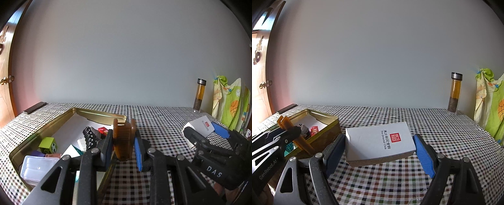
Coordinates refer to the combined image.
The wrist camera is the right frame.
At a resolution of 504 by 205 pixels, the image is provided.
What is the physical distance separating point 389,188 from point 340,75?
0.508m

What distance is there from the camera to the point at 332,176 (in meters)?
0.136

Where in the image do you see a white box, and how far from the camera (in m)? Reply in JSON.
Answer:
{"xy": [379, 142], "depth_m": 0.099}

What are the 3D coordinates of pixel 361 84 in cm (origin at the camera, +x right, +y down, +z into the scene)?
(-8.4, -8.9, 48.5)

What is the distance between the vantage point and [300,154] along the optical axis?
13.9 centimetres

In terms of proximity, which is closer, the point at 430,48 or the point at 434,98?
the point at 430,48

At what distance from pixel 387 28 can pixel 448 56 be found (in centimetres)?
34.5

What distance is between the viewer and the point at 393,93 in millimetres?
482

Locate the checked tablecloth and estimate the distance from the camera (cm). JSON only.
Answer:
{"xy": [426, 126], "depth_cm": 32.1}

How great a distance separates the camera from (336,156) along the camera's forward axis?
3.02 inches

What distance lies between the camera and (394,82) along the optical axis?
18.37 inches

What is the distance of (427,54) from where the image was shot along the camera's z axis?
16.04 inches

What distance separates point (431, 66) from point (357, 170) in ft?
1.684

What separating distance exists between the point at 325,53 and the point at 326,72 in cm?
11.7

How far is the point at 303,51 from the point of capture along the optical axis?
45.3 centimetres

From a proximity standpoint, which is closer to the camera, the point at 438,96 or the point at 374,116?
the point at 374,116

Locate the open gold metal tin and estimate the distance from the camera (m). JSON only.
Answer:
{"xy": [324, 117], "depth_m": 0.301}

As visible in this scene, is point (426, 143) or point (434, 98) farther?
point (434, 98)

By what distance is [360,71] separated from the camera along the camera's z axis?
467 mm

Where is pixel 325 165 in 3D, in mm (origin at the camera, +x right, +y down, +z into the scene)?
(-41, 48, 58)
